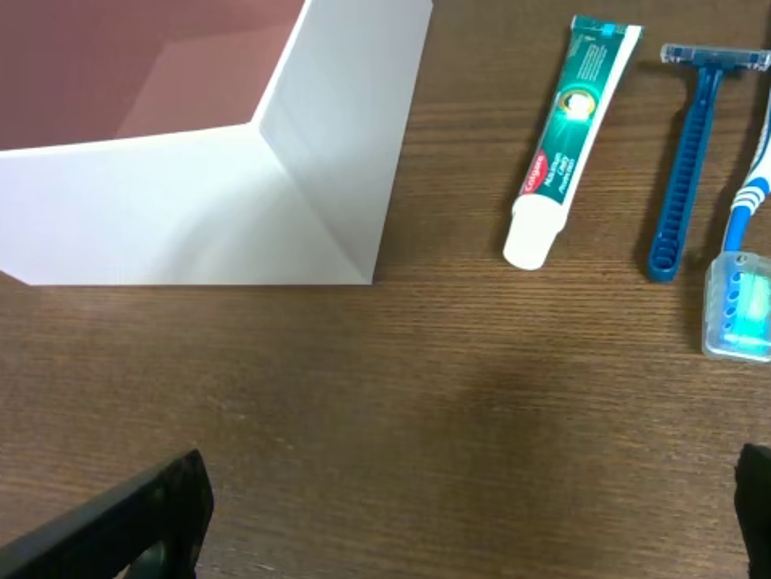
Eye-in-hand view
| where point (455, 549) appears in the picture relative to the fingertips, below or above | Below |
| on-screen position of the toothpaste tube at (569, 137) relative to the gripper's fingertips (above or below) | Above |
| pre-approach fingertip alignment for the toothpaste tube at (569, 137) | Right by 4 cm and up by 4 cm |
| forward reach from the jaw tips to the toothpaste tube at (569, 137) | 15 cm |
